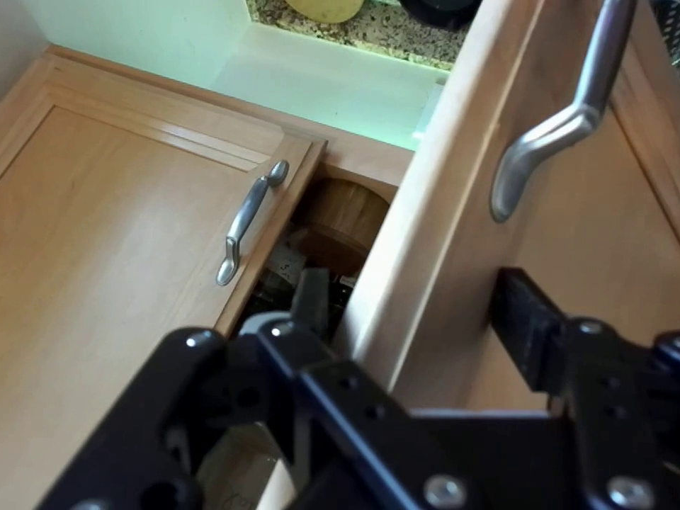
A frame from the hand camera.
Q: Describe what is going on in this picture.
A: A black gripper is holding the edge of a light wooden cabinet door that has been swung open. Another wooden door beside it is closed, and the gap between them shows a dim cabinet interior with some items inside. A speckled stone-like surface with a couple of round objects is visible at the top.
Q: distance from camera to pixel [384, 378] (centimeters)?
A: About 13.7 cm.
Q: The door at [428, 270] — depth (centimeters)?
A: 14.4 cm, roughly.
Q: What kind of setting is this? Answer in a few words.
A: Wooden cabinets, likely in a kitchen
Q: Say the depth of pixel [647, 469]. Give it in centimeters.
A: Roughly 7.5 cm.
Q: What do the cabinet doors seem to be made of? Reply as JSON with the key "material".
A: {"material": "wood"}
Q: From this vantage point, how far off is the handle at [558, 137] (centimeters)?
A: Around 14.7 cm.
